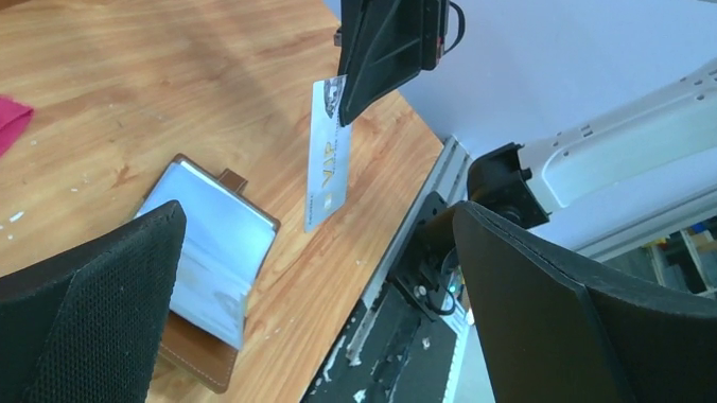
Prompt: Along the image's horizontal axis, which side of the jaws does the card holder located at (208, 249) fall on?
Response: Left

Prompt: If the card holder located at (208, 249) were picked up and set down at the credit card, which way would it have moved across the image: left or right?
Response: Right

Prompt: If the gripper moves 6 inches straight forward, do its fingertips undershoot the position level with the credit card? (yes/no)
Response: No

Prompt: Up or down in the image: which way must the credit card move to reach the card holder located at (208, 249)?
Response: Down

